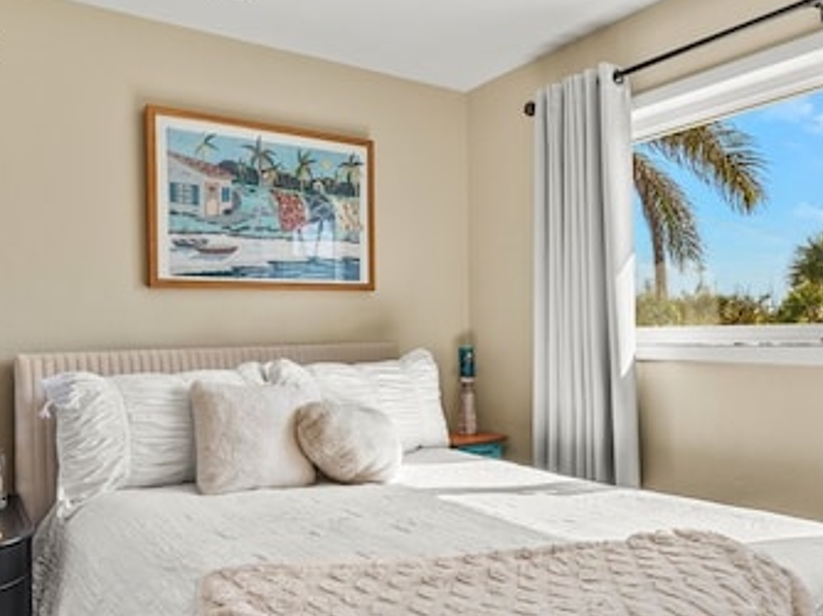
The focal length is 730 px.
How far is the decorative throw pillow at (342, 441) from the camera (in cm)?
248.6
